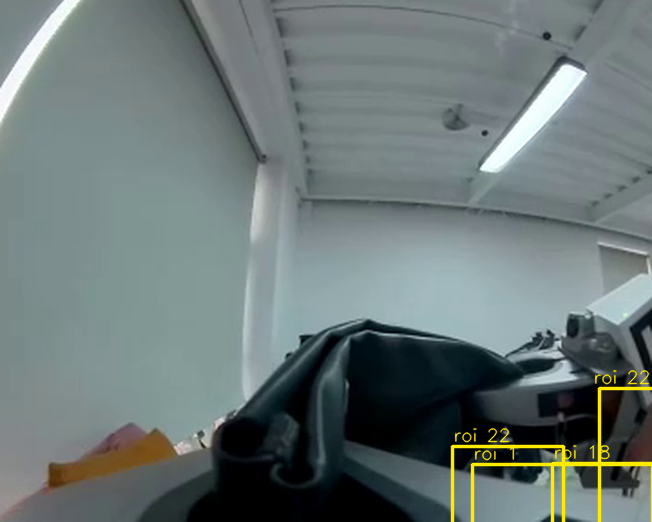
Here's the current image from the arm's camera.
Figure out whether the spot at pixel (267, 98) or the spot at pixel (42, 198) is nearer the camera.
spot at pixel (42, 198)
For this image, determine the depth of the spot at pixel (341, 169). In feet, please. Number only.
9.7
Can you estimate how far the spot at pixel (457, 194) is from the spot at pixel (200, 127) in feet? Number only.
9.2
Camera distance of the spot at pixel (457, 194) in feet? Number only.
10.1
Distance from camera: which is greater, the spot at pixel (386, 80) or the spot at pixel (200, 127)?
spot at pixel (386, 80)
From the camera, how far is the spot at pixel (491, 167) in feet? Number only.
6.9
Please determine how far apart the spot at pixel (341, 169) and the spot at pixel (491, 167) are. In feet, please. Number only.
4.8
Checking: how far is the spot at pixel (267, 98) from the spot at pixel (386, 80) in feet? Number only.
2.8
